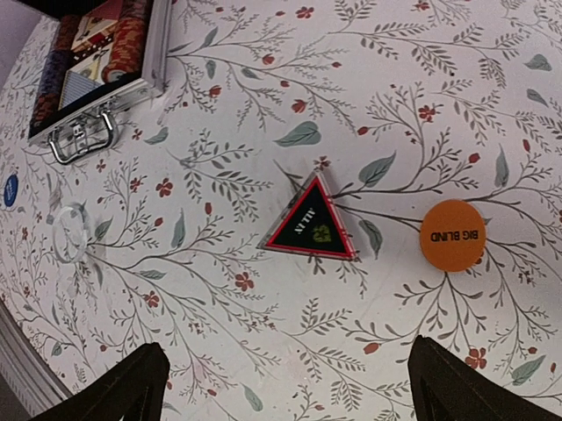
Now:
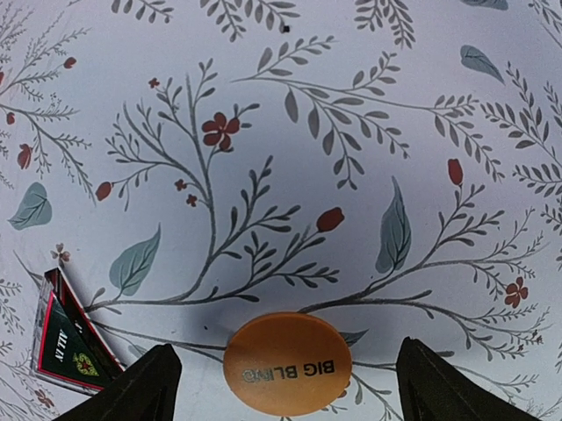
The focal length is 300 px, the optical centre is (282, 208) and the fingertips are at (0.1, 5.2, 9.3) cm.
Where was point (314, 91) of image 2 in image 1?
[466, 103]
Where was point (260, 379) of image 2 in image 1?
[439, 239]
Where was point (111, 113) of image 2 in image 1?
[368, 94]
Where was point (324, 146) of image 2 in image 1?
[470, 126]
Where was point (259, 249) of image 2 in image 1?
[444, 167]
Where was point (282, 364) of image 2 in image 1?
[452, 230]
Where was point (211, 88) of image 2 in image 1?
[421, 94]
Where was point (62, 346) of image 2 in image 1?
[307, 220]
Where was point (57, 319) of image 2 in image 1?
[310, 201]
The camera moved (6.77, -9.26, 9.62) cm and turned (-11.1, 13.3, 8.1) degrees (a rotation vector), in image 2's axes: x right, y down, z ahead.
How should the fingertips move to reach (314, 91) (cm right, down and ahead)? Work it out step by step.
In image 1: (466, 103)
Lens distortion: too large to triangulate
Depth: about 9.6 cm
Right of the camera: about 1.1 cm
Down from the camera: about -4.0 cm
From the fingertips = (right, down, depth) - fingertips = (1.1, -4.0, 9.6) - (0.1, 5.2, 9.3) = (1.0, -9.2, 0.3) cm
Is that point where the fingertips would close? no
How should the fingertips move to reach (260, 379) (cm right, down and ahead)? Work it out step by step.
In image 1: (439, 239)
Lens distortion: too large to triangulate
Depth: about 10.2 cm
Right of the camera: about -0.8 cm
Down from the camera: about 6.5 cm
From the fingertips = (right, down, depth) - fingertips = (-0.8, 6.5, 10.2) - (0.1, 5.2, 9.3) = (-0.9, 1.3, 0.9) cm
Is that point where the fingertips would close? maybe
